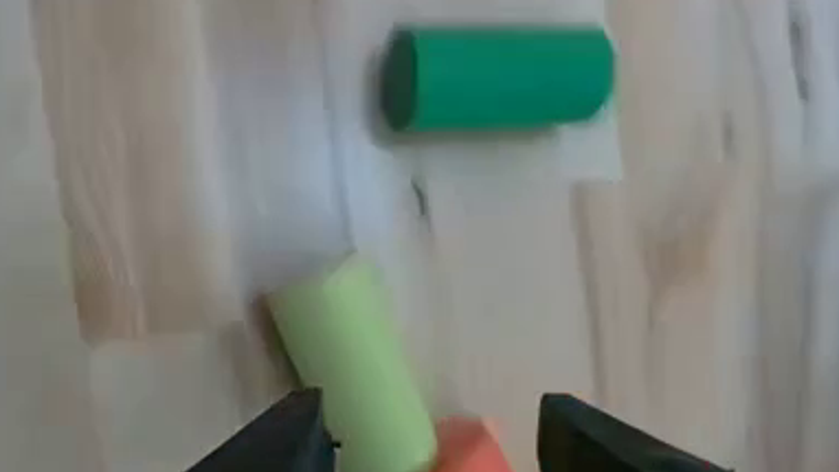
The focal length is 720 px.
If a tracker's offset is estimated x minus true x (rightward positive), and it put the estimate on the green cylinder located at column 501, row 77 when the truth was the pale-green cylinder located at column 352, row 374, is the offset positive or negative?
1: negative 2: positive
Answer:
2
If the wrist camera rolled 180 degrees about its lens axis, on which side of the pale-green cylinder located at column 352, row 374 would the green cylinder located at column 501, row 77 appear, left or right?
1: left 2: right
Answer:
1
